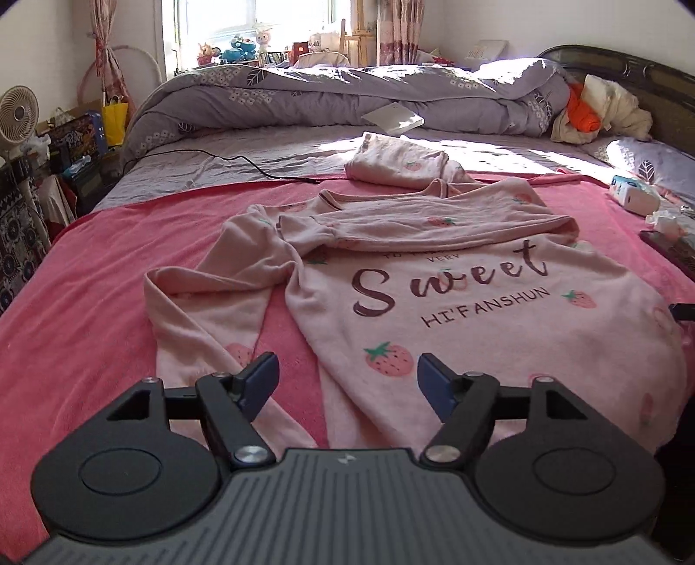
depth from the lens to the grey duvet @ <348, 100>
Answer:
About 92.9 centimeters.
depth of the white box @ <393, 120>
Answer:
About 88.8 centimeters.
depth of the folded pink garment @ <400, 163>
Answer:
About 53.3 centimeters.
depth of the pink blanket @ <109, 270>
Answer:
About 29.4 centimeters.
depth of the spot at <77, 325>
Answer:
About 21.8 centimeters.
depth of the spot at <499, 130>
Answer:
About 101.6 centimeters.
